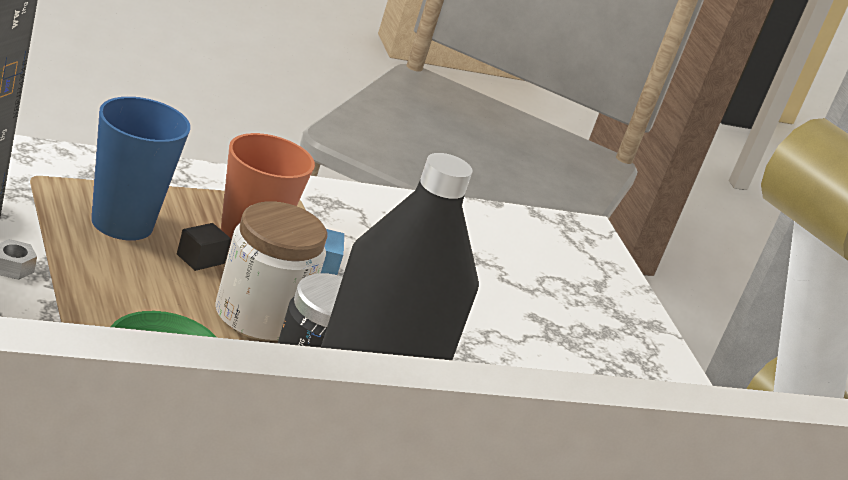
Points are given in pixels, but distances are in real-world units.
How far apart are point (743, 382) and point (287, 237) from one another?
1.654 metres

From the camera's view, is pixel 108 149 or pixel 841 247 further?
pixel 108 149

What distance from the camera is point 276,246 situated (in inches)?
47.71

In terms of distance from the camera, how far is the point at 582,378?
23.41 inches

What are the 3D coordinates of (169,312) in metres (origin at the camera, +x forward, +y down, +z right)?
(1.225, 0.060, -0.212)

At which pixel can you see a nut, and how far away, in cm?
[16,259], 123.3 cm

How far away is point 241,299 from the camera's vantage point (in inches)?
48.80

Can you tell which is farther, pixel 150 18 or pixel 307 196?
pixel 150 18

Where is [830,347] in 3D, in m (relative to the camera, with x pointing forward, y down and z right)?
(1.055, 0.077, 0.291)

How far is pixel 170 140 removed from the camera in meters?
1.283

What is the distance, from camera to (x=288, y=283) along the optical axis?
1.228m

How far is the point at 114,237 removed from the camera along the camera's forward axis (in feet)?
4.369

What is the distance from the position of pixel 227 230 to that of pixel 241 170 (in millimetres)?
71

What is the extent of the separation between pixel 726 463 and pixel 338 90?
9.334 feet

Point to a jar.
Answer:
[268,267]

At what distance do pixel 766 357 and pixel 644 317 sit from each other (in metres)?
1.257

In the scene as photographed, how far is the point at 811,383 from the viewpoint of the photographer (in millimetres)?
1084

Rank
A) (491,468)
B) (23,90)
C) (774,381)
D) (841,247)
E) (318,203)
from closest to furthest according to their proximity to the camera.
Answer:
(491,468)
(841,247)
(774,381)
(318,203)
(23,90)

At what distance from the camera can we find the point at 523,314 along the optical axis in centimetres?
143.0
